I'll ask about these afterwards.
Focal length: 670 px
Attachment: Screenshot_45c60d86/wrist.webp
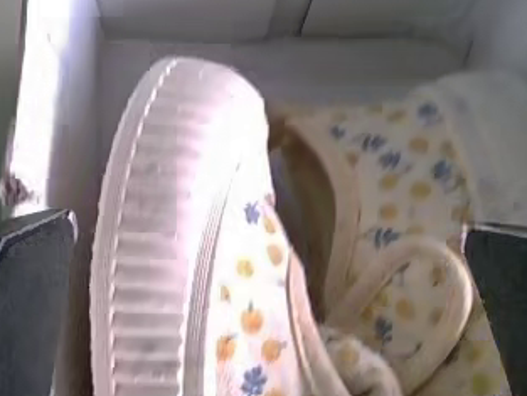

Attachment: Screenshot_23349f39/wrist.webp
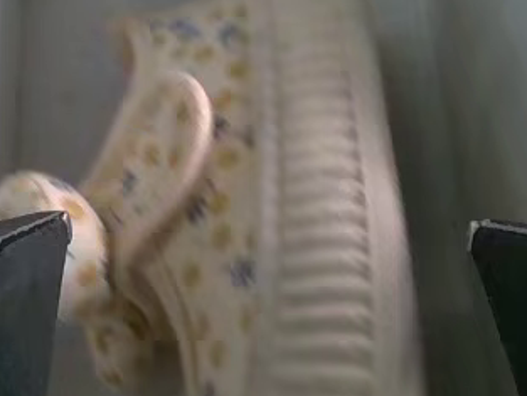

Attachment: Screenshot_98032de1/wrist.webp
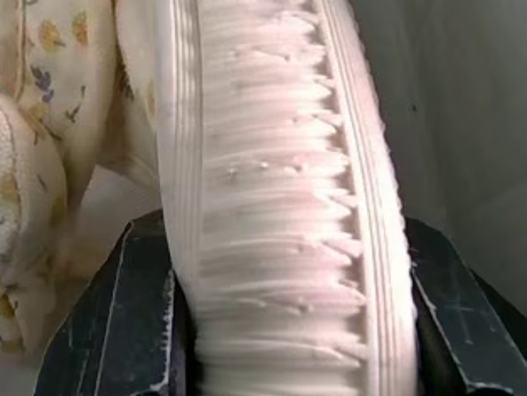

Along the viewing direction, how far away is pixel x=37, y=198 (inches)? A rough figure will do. About 3 in.
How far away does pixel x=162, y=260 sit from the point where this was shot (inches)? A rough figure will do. About 3 in.
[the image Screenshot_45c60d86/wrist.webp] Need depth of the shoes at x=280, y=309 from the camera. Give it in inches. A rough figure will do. About 6 in.
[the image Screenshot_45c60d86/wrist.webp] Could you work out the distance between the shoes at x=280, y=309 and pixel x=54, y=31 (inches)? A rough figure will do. About 3 in.
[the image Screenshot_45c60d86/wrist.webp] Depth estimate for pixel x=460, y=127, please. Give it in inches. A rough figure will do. About 8 in.
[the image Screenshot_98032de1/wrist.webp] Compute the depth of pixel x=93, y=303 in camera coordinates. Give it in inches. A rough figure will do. About 3 in.
